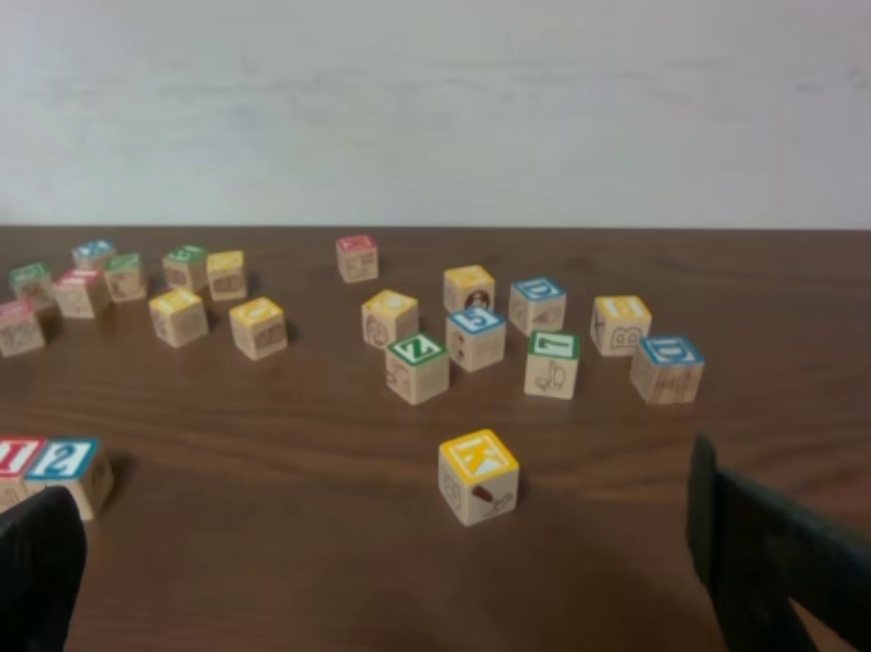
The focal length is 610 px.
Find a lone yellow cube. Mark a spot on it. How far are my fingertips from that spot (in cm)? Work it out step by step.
Where the fingertips would meet: at (371, 536), depth: about 9.5 cm
Lone yellow cube: at (478, 476), depth: about 28.9 cm
Ahead = object depth - fingertip depth = 28.9 - 9.5 = 19.4 cm
Right of the fingertips: about 5.1 cm
Down from the fingertips: about 4.3 cm
Straight-line distance = sqrt(ahead^2 + right^2 + down^2) = sqrt(19.4^2 + 5.1^2 + 4.3^2) = 20.5 cm
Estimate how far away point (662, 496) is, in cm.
31.0
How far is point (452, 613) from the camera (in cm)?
26.1
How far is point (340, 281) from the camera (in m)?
0.529
